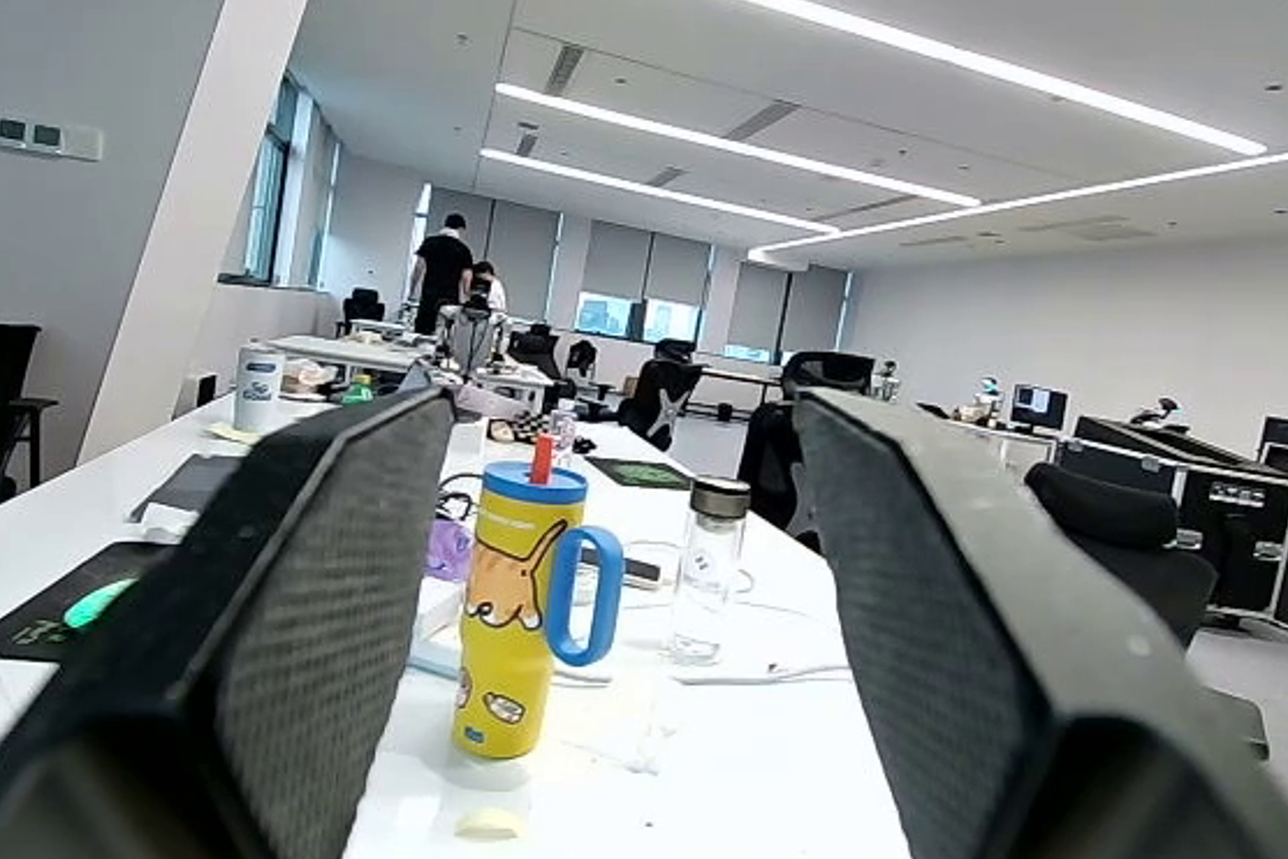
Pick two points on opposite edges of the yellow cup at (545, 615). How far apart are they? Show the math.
True span ≈ 11.3 cm
Edges: (466, 604), (615, 626)
Span in the image = sqrt((615 - 466)^2 + (626 - 604)^2) = 151 px
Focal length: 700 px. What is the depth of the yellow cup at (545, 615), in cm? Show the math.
Depth = focal length * true span / span in the image = 700 * 11.3 / 151 = 52.4 cm
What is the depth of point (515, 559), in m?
0.508
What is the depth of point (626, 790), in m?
0.507
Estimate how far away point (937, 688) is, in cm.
6.4
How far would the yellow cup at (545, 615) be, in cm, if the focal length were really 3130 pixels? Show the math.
Depth = focal length * true span / span in the image = 3130 * 11.3 / 151 = 234.2 cm
